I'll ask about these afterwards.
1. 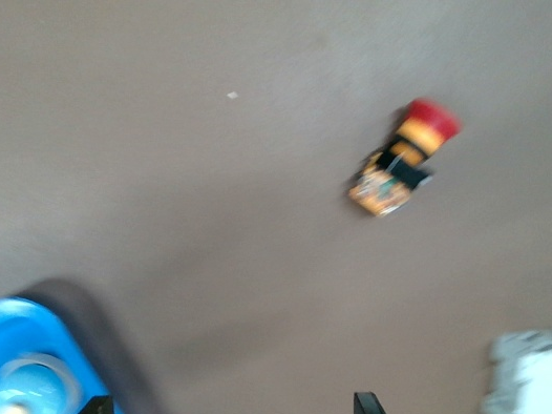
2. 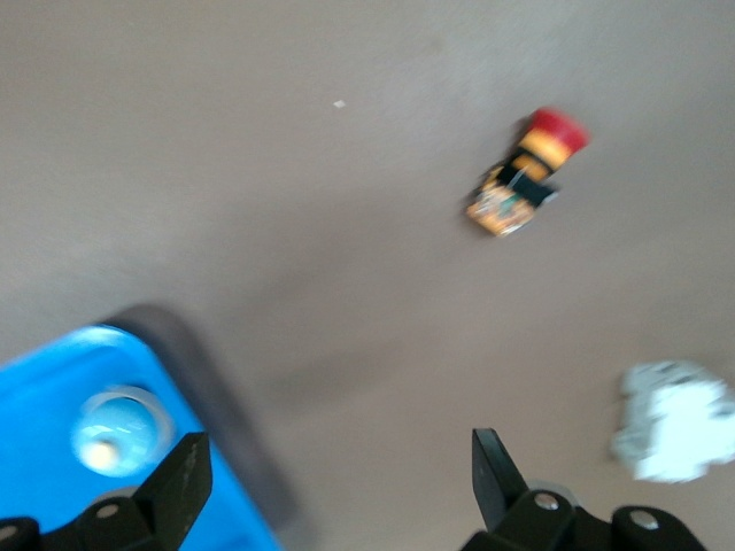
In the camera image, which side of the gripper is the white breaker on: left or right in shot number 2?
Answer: right
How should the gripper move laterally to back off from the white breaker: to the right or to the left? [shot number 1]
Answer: left
